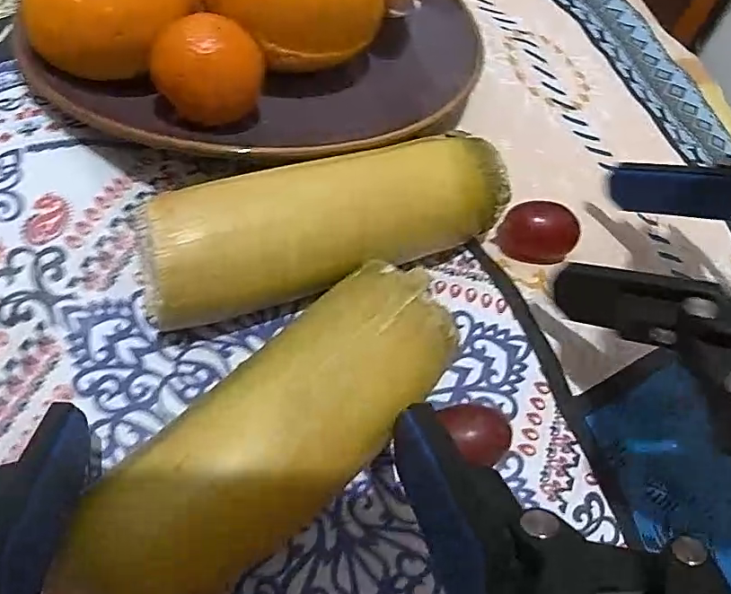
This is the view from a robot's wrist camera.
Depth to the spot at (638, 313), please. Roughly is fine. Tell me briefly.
About 14 centimetres from the camera.

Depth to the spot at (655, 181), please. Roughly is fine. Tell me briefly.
About 18 centimetres from the camera.

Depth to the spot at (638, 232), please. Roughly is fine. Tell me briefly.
About 22 centimetres from the camera.

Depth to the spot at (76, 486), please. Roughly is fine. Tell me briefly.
About 9 centimetres from the camera.

